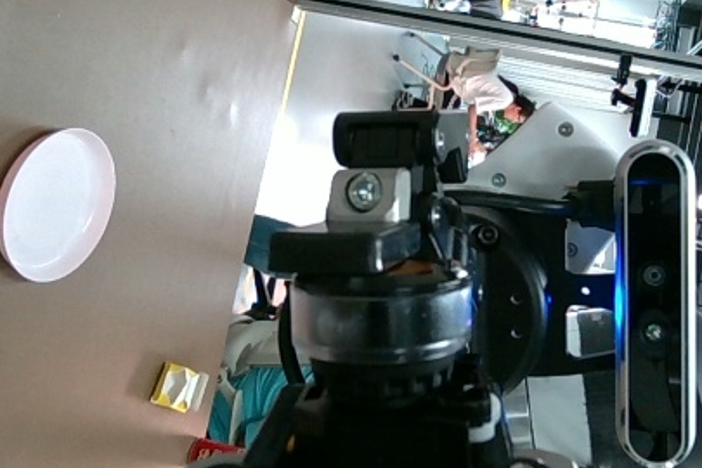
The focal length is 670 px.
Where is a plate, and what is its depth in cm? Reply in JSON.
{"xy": [54, 203], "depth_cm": 81.7}
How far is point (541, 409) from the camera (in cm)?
29.0
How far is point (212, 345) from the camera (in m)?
1.401
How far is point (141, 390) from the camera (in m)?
1.134
